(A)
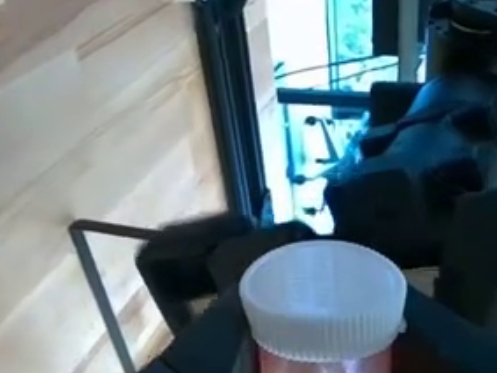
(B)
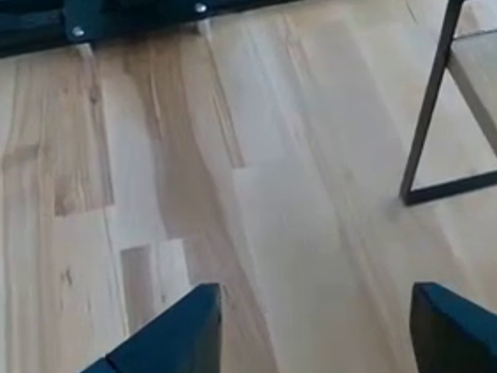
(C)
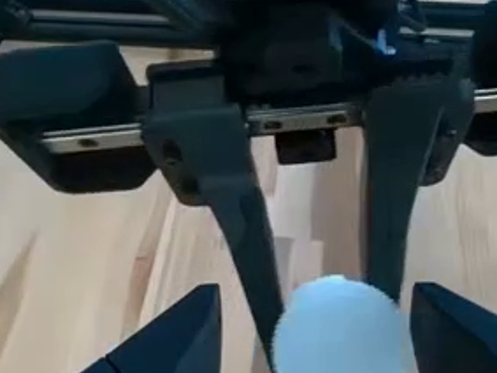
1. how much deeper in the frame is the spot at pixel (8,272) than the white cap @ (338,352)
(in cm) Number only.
32.6
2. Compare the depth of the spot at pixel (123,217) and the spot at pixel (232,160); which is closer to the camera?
spot at pixel (232,160)
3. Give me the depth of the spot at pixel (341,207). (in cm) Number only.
47.4
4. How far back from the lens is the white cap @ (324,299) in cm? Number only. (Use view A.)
8.6
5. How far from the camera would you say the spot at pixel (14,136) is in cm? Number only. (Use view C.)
17.8
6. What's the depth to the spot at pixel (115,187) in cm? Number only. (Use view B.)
43.0
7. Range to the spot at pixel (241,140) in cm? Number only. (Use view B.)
44.8
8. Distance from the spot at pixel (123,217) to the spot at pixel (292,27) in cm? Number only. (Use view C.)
34.6
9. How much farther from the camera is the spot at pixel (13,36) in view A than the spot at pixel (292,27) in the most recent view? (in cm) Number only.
19.8
